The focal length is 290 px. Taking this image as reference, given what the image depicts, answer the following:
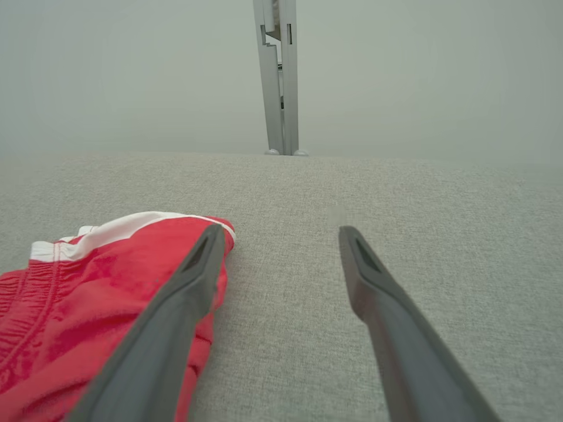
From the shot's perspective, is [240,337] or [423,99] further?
[423,99]

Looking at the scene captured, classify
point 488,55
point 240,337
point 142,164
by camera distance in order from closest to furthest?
point 240,337 → point 142,164 → point 488,55

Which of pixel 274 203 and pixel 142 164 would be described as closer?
pixel 274 203

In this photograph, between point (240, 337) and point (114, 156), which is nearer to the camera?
point (240, 337)

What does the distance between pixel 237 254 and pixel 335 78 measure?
0.488 metres

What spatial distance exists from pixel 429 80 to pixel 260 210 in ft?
1.593

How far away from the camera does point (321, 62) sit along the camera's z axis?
0.576 meters

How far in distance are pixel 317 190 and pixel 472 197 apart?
0.500 ft

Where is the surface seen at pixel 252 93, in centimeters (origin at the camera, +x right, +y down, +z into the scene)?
(-6.4, -26.0, 63.4)

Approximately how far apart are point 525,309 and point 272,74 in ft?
1.888

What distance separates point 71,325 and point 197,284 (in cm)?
10.6

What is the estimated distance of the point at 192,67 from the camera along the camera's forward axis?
623mm

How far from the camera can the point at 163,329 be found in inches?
2.62

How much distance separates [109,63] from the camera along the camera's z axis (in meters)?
0.645

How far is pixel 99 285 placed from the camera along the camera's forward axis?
165 millimetres

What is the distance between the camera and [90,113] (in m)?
0.733

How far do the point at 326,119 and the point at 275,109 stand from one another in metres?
0.116

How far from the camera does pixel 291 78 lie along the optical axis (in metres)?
0.604

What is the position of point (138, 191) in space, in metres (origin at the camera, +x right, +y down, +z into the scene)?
(-0.166, -0.023, 0.328)

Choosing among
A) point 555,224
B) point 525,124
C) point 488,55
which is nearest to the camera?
point 555,224

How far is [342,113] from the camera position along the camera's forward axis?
2.055 ft

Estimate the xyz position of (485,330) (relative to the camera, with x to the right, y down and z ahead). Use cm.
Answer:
(12.6, 7.4, 17.9)

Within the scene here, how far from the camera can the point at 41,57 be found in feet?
2.168
